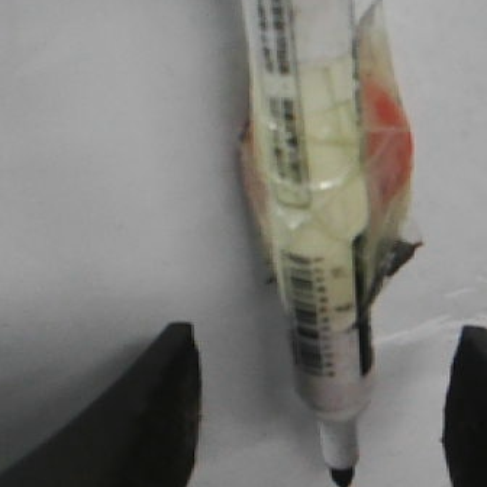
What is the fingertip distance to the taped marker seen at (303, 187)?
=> 4.3 cm.
